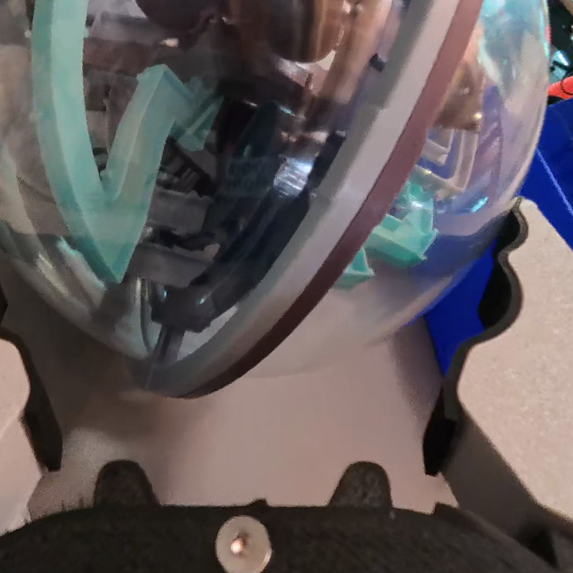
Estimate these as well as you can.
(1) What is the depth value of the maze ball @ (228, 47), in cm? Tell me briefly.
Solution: In this image, the depth of the maze ball @ (228, 47) is roughly 7 cm.
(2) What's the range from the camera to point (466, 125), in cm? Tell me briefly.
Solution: The z-distance from the camera to point (466, 125) is 9 cm.
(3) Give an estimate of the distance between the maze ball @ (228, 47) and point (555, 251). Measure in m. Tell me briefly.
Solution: The straight-line distance between the maze ball @ (228, 47) and point (555, 251) is 0.08 m.
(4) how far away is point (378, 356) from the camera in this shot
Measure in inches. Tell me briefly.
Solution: The estimated depth of point (378, 356) from the camera is 11 in.
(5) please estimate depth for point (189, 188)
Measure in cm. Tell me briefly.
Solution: In this image, the depth of point (189, 188) is roughly 8 cm.
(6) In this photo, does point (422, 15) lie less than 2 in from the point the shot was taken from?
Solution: no
